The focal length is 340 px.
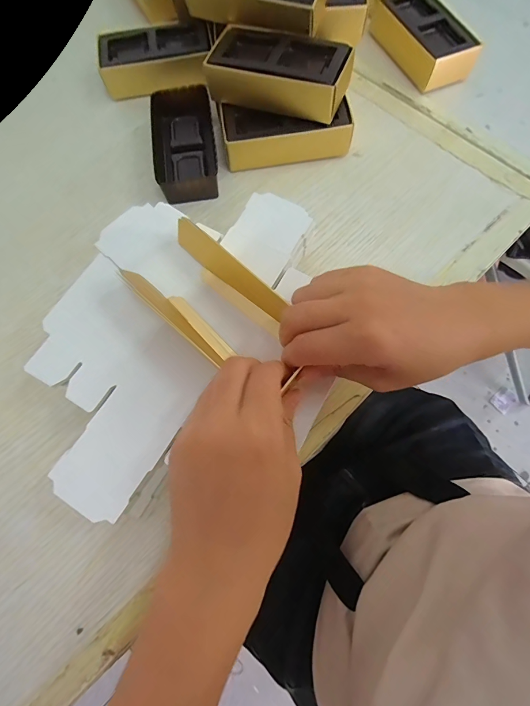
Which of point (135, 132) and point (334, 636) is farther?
point (135, 132)

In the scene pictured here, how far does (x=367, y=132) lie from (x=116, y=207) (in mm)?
254

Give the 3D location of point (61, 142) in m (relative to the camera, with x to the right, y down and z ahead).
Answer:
(-0.209, -0.216, 0.354)

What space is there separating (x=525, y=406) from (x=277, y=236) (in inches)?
39.78

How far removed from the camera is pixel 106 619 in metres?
0.221

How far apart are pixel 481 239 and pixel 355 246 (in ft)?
0.357

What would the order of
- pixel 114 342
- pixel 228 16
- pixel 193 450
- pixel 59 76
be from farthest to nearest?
1. pixel 59 76
2. pixel 228 16
3. pixel 114 342
4. pixel 193 450

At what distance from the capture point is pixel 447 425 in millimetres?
435

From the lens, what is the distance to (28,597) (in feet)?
0.739

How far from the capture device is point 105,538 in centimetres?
23.5

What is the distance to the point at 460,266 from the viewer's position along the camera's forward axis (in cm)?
29.0

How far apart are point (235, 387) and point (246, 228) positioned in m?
0.146

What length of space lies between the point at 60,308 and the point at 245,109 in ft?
0.781

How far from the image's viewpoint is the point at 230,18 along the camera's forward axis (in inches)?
11.81

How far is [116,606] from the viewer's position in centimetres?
22.3

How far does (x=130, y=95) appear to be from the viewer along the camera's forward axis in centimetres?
36.2

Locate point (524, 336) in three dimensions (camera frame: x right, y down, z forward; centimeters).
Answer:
(15.7, -1.0, 20.8)

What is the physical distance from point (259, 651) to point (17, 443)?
1.122ft

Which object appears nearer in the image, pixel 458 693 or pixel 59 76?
pixel 458 693

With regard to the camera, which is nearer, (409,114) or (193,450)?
(193,450)

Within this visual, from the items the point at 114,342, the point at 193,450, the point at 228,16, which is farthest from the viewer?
the point at 228,16

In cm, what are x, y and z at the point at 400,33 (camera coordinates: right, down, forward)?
(13.6, -32.2, 34.7)

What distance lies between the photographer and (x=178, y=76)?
0.353 metres
